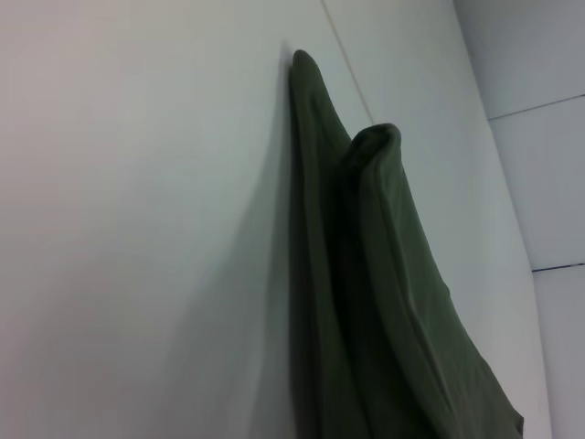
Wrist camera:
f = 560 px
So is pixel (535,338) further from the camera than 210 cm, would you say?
no
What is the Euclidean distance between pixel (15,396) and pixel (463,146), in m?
0.638
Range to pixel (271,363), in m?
0.191
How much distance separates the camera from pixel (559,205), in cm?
106.6
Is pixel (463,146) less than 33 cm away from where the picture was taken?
no
